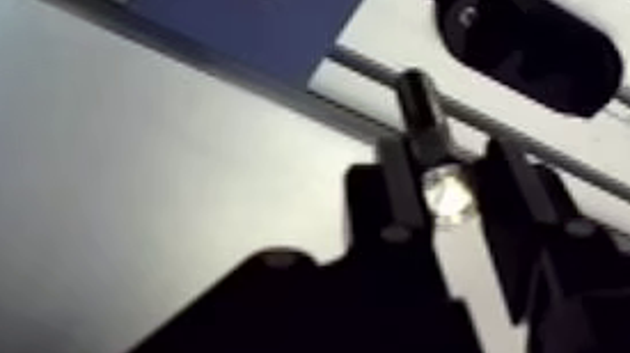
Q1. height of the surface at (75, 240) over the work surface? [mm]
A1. Roughly 0 millimeters

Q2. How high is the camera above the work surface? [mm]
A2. Roughly 352 millimeters

